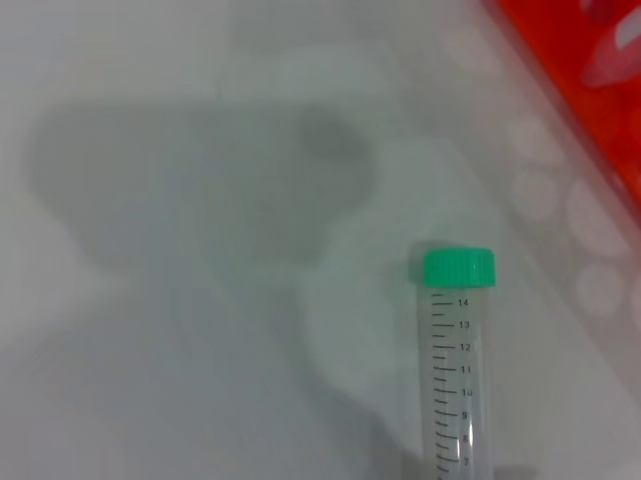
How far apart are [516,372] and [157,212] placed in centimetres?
12.3

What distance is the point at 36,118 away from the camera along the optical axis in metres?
0.185

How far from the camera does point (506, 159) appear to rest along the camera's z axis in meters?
0.204

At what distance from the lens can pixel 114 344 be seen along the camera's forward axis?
179 mm

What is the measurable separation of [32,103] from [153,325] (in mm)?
76

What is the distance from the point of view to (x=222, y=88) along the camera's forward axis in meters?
0.194

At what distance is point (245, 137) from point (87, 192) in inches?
1.99

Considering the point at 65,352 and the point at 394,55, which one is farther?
the point at 394,55

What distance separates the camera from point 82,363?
0.177 m

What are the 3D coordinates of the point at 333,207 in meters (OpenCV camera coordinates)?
(0.006, -0.011, 0.194)

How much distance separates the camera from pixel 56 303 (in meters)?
0.178

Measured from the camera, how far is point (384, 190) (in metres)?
0.197

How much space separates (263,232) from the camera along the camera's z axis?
19.0 cm

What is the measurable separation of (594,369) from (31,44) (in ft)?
0.667

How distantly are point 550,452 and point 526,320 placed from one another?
41 millimetres

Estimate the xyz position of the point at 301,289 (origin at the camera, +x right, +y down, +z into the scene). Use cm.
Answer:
(-0.4, 1.5, 19.0)

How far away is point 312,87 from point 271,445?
0.112 meters

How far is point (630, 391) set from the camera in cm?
19.9

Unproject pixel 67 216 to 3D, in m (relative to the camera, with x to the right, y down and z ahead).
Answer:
(-0.073, -0.008, 0.183)
